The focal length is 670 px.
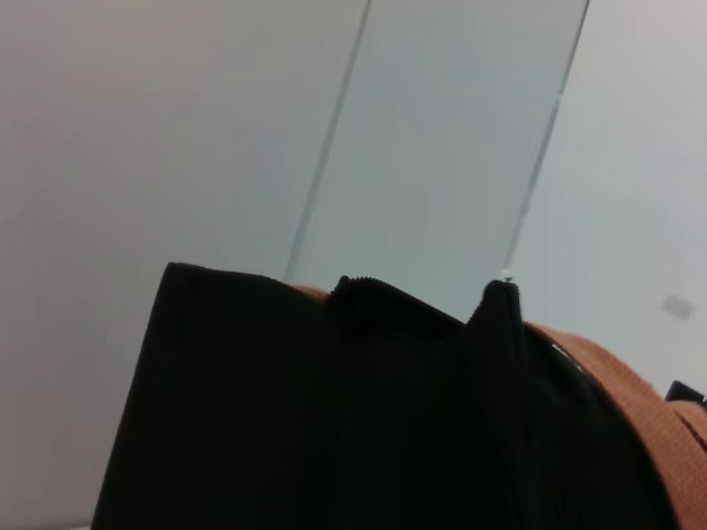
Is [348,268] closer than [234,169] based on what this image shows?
No

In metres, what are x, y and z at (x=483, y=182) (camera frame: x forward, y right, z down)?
(0.751, 0.153, -0.095)

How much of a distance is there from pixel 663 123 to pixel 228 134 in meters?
0.57

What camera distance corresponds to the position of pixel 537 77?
2.544 feet

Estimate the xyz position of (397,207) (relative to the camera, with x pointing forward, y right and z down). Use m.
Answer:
(0.624, 0.047, -0.057)

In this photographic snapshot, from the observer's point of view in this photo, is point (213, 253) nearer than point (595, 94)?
Yes

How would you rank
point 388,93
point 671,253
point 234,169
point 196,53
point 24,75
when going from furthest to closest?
point 671,253 → point 388,93 → point 234,169 → point 196,53 → point 24,75

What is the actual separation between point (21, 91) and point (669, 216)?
69.2 cm

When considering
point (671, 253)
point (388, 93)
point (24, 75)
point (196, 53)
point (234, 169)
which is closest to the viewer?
point (24, 75)

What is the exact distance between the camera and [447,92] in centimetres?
63.4

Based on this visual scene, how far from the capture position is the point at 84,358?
39.6 cm

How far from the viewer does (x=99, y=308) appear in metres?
0.40

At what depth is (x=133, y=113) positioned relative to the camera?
14.86 inches

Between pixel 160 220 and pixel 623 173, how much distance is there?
1.954 ft

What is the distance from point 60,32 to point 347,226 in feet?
0.94

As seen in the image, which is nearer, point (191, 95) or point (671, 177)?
point (191, 95)

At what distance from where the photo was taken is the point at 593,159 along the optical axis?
82.1cm

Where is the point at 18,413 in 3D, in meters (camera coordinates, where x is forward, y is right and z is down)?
(0.372, -0.179, 0.080)

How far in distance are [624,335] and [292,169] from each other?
0.49 metres

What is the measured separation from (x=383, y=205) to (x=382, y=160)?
4.3 cm

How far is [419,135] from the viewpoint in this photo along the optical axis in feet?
2.03

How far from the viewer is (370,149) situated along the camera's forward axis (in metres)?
0.56

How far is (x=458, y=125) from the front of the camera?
2.197ft
